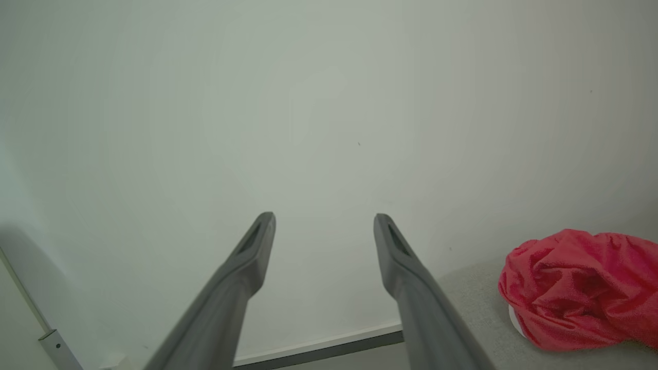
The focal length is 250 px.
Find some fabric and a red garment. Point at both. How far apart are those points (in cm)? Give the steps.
Fabric: at (467, 284), depth ≈ 39.8 cm
Red garment: at (579, 280), depth ≈ 22.3 cm
Offset in the image plane ≈ 5.8 cm
Depth offset = 39.8 - 22.3 = 17.5 cm
Straight-line distance = sqrt(offset in the image plane^2 + depth offset^2) = sqrt(5.8^2 + 17.5^2) = 18.4 cm
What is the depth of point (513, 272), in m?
0.279
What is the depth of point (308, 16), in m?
0.554
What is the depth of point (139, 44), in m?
0.590
